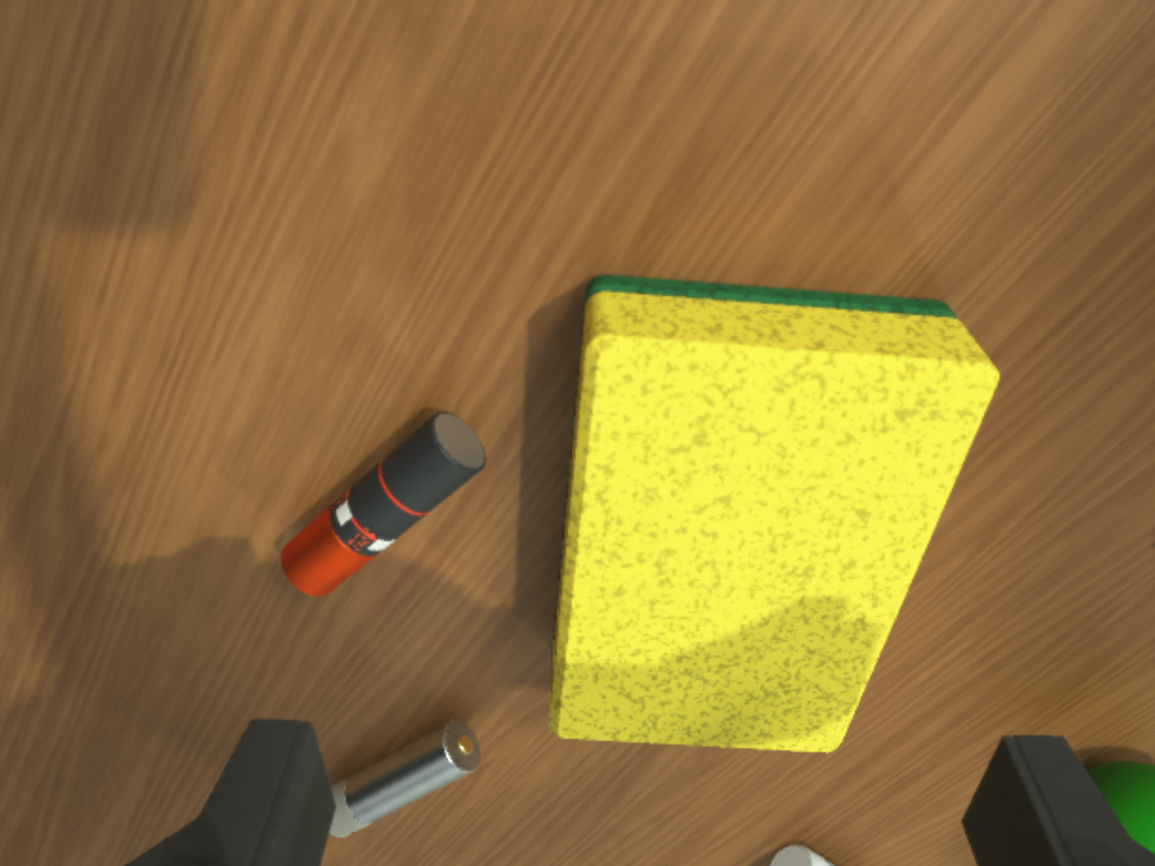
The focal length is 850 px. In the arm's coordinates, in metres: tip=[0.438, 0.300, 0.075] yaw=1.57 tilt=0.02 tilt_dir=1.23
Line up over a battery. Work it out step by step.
Battery: at (384, 504)
Spot straight below the gripper: (636, 573)
Offset right in the image ≈ -0.049 m
Offset up in the image ≈ 0.007 m
Image right, in the arm's axes = (cos(yaw), sin(yaw)) = (cos(1.57), sin(1.57)) = (0.001, 1.000)
Image up, in the arm's axes = (-sin(yaw), cos(yaw)) = (-1.000, 0.001)
Move = offset right × image right + offset up × image up = -0.049 × (0.001, 1.000) + 0.007 × (-1.000, 0.001) = (-0.007, -0.049) m
New position = tip + move = (0.438, 0.300) + (-0.007, -0.049) = (0.431, 0.251) m
Length of the move = √((-0.007)² + (-0.049)²) = 0.049 m
Lined up already (within 0.02 m)? 0.049 ≥ 0.02, so no
